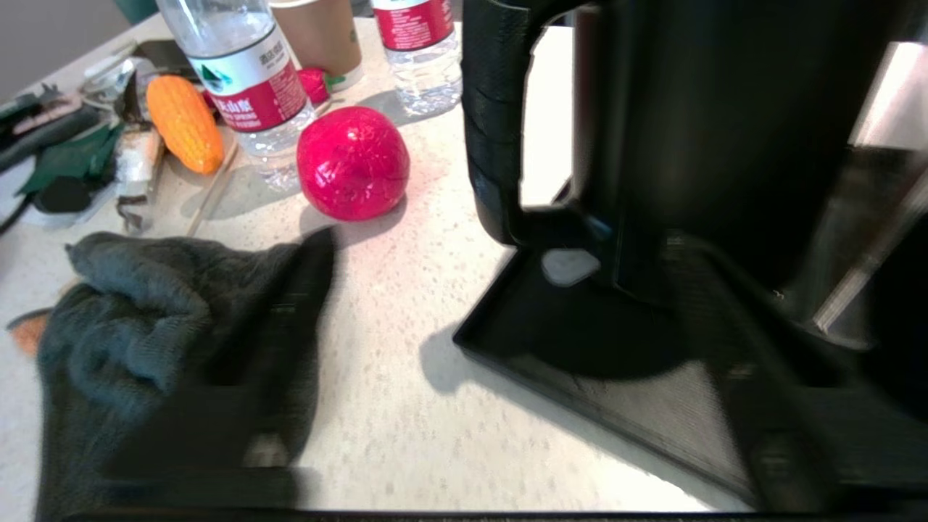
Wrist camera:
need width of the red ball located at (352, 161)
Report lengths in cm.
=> 8 cm
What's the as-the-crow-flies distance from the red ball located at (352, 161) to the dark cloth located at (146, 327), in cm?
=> 17 cm
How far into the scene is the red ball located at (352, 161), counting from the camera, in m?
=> 0.32 m
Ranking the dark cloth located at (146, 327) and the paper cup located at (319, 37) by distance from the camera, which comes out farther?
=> the paper cup
